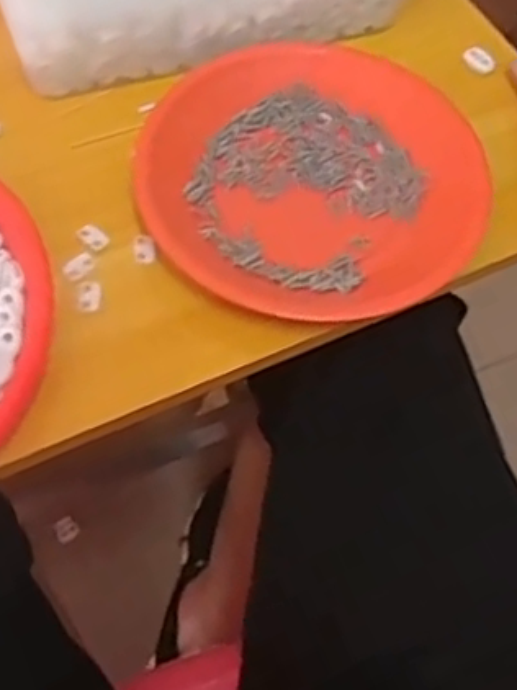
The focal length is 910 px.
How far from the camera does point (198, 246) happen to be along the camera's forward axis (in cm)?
49.6

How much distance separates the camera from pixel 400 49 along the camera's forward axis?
677 millimetres

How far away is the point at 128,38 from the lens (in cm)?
53.1

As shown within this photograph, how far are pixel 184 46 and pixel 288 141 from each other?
0.294 feet

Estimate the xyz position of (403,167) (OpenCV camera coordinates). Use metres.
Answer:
(0.085, -0.106, 0.538)

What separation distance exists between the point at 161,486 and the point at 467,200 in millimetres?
551

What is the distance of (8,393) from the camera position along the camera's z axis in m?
0.454

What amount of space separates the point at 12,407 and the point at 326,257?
18.8 centimetres

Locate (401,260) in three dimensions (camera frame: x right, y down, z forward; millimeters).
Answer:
(77, -47, 499)

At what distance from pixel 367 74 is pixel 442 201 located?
99 mm

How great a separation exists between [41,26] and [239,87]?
12.4cm

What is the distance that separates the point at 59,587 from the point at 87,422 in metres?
0.502

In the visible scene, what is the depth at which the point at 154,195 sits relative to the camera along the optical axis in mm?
499

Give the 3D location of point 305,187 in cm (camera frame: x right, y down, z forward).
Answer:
(2.7, -9.3, 52.7)

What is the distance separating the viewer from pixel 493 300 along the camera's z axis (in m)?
1.139

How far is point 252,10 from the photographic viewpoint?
0.547m

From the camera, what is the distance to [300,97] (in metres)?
0.557

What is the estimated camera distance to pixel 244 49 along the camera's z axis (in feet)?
1.776
